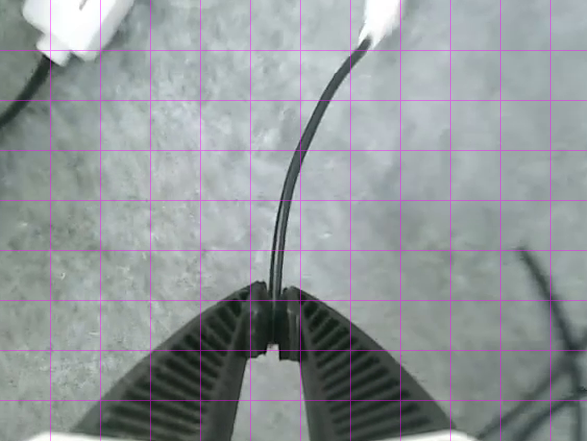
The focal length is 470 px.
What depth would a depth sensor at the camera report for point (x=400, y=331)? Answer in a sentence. The photo places point (x=400, y=331) at a depth of 9.7 inches.
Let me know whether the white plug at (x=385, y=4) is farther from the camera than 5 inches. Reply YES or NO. YES
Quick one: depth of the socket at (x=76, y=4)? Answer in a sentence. In this image, the depth of the socket at (x=76, y=4) is roughly 7.8 inches.
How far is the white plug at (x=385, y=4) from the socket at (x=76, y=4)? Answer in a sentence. The actual distance between the white plug at (x=385, y=4) and the socket at (x=76, y=4) is close to 5.5 inches.
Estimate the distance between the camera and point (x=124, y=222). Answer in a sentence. Looking through the camera, point (x=124, y=222) is about 8.8 inches away.
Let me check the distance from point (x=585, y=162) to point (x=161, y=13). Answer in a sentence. The distance from point (x=585, y=162) to point (x=161, y=13) is 9.0 inches.
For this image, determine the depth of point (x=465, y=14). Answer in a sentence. The z-distance from the camera to point (x=465, y=14) is 9.4 inches.
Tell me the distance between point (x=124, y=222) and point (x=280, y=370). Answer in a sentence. The distance separating point (x=124, y=222) and point (x=280, y=370) is roughly 4.1 inches.
